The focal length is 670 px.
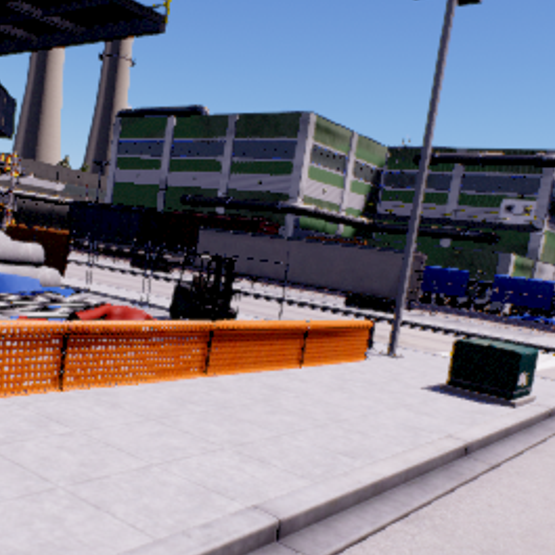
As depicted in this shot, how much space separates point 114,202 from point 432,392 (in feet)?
210

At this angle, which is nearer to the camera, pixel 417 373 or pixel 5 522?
pixel 5 522

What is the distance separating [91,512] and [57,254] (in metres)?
22.7

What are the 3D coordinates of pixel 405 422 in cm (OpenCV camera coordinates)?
(195, 234, 1095)

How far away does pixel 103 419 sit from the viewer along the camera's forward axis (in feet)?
26.7

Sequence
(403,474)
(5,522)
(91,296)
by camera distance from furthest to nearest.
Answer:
(91,296) > (403,474) > (5,522)

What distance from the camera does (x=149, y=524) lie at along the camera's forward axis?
17.6 ft

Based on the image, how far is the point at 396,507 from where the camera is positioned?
7.43m

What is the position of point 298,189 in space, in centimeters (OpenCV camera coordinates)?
(140, -751, 6037)

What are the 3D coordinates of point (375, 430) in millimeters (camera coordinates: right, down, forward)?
(1377, 2282, 10047)

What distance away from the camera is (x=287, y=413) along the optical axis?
10174 millimetres

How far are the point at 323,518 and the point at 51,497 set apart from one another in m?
2.71

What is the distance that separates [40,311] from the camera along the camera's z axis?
16.5m

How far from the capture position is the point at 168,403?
31.4ft

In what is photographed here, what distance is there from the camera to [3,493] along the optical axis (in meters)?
5.41

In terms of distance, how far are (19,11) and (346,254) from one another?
26083mm

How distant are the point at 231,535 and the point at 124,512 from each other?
3.07 ft

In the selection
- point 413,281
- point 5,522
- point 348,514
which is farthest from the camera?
point 413,281

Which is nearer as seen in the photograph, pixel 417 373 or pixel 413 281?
pixel 417 373

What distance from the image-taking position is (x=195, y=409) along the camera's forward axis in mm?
9478

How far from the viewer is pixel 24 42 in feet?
64.9

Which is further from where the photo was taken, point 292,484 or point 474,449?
point 474,449

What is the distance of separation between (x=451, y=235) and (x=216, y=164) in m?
23.3
